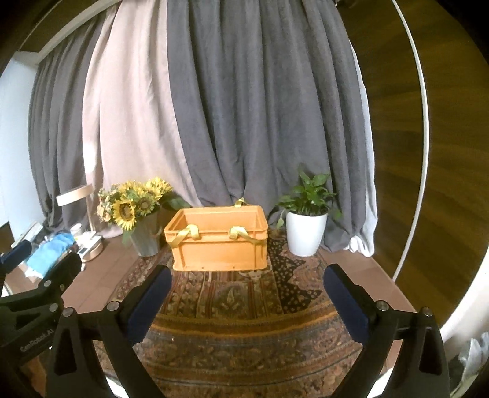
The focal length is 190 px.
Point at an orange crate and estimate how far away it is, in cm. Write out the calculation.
Location: (218, 245)
Opposite edges: (166, 241), (267, 237)
Apparent size = sqrt((267 - 166)**2 + (241 - 237)**2) = 101 px
True size ~ 28.6 cm
Depth = focal length * true size / apparent size = 190 * 28.6 / 101 = 53.8 cm
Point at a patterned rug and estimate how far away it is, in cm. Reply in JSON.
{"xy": [241, 303], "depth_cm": 43.0}
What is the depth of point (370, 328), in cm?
5.3
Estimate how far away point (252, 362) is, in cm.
27.3
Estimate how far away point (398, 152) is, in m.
0.409
